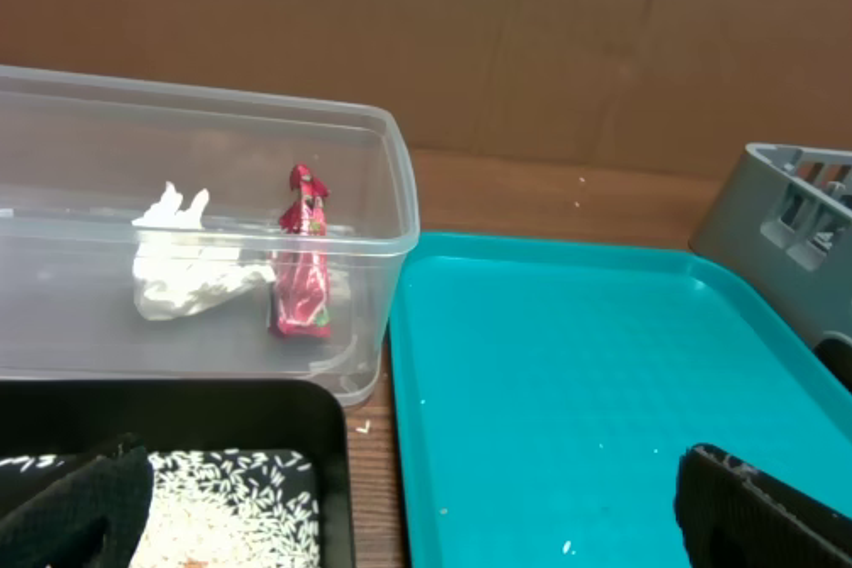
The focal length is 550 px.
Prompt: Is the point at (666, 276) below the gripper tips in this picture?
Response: no

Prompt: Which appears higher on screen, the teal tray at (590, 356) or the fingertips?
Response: the teal tray at (590, 356)

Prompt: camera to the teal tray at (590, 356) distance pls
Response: 36.9 cm

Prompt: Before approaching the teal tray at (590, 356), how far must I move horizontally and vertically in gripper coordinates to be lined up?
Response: 11.6 cm to the right / 14.1 cm down

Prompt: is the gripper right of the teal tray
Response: no

